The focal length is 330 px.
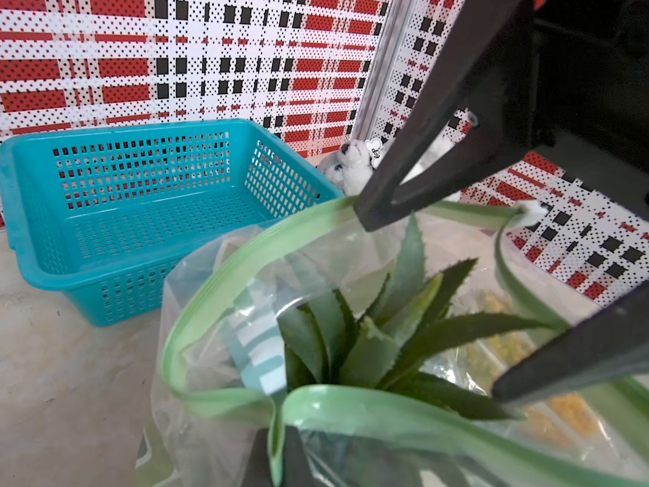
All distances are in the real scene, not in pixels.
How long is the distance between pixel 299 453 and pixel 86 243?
44.3 cm

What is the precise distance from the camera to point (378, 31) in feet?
2.488

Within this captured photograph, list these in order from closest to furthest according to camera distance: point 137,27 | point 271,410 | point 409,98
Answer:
point 271,410
point 137,27
point 409,98

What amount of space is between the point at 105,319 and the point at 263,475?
0.321 metres

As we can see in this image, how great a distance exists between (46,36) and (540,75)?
0.487m

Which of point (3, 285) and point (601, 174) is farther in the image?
point (3, 285)

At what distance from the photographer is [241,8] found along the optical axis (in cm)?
51.2

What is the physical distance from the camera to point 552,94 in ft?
0.459

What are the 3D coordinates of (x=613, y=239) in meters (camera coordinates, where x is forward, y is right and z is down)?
(0.647, 0.485, -0.004)

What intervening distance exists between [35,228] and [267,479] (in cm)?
34.0

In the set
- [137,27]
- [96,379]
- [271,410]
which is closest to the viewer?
[271,410]

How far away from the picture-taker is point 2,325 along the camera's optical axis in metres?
0.287

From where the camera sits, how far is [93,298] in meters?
0.274

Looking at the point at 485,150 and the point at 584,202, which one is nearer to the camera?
the point at 485,150

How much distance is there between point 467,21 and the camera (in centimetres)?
11.9

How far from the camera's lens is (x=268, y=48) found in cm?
58.9

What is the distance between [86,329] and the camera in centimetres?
31.3

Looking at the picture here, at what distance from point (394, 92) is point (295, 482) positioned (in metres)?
0.855

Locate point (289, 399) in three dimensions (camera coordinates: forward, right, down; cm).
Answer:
(8.6, -1.0, 3.9)

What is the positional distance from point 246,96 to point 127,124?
0.223 m

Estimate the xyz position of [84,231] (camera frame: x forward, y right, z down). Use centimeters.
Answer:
(40.7, -32.8, -1.5)

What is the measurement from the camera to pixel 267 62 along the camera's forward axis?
0.603 meters

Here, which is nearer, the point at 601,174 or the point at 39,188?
the point at 601,174
